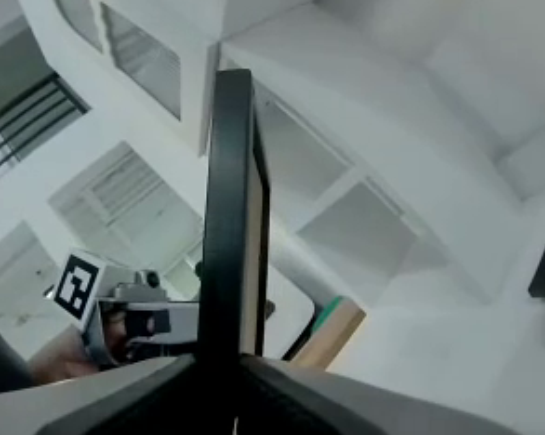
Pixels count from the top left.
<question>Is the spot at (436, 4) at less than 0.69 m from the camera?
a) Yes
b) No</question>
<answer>a</answer>
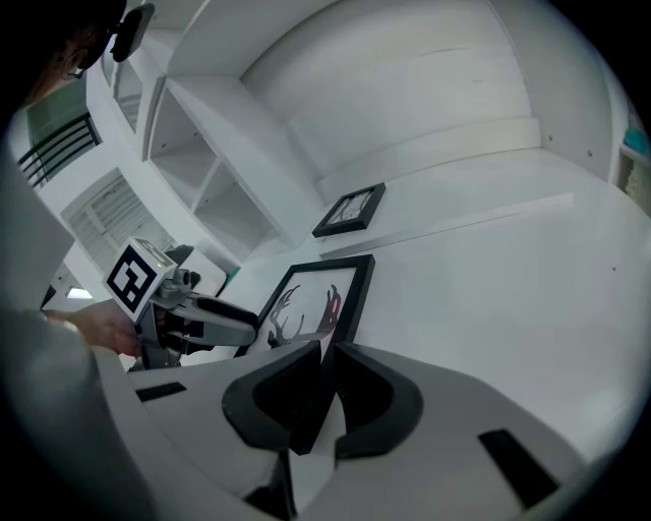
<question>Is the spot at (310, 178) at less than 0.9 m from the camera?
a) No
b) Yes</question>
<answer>b</answer>
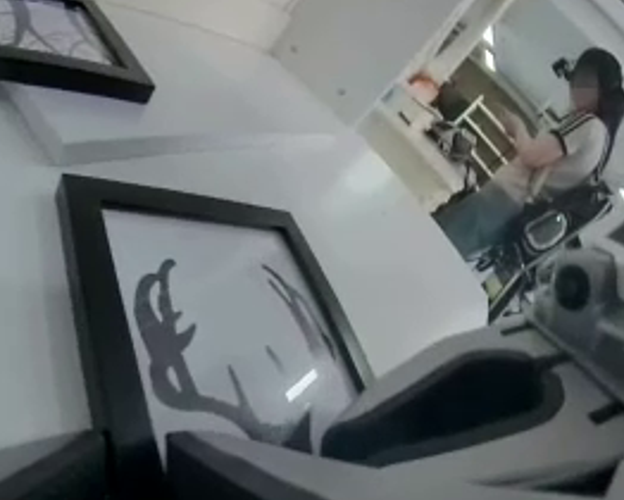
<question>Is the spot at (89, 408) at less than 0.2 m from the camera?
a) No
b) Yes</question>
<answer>b</answer>
